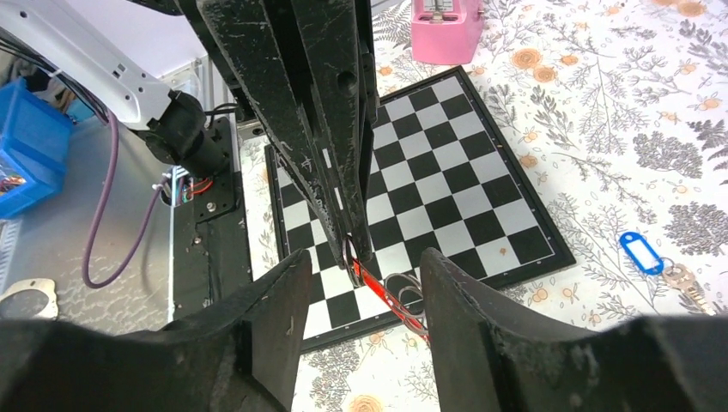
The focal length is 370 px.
- If this photo were printed as a transparency, would the blue-tagged key at (643,255) appear on the right or left when viewed face-down?
a) left b) right
- a
- Once the photo is flipped top to bottom, which side of the frame holds the blue-tagged key at (643,255), left or right?
a) right b) left
- a
